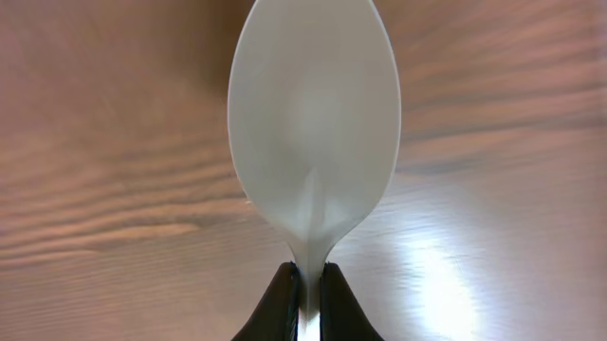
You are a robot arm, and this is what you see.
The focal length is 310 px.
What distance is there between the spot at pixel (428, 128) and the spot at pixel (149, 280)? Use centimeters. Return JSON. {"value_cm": 20.0}
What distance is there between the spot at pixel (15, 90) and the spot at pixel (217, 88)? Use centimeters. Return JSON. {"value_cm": 12.1}
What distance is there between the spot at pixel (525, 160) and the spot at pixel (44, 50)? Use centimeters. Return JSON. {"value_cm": 27.0}
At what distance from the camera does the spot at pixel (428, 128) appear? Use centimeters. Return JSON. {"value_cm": 16.3}
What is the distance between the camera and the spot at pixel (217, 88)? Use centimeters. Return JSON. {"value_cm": 16.6}
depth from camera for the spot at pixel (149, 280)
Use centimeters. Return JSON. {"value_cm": 20.5}
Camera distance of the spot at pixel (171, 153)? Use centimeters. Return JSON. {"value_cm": 17.9}
